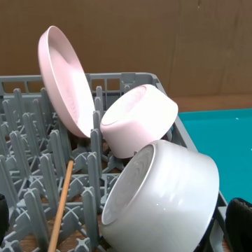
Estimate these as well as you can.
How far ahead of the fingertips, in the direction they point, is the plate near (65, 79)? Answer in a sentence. The plate near (65, 79) lies ahead of the gripper tips, along the gripper axis, by 32.5 centimeters.
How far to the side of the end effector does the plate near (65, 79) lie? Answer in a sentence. The side-to-side move that centers the gripper on the plate near (65, 79) is 9.4 centimeters to the left.
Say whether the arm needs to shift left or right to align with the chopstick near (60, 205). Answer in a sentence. To center on the chopstick near (60, 205), the arm must translate left.
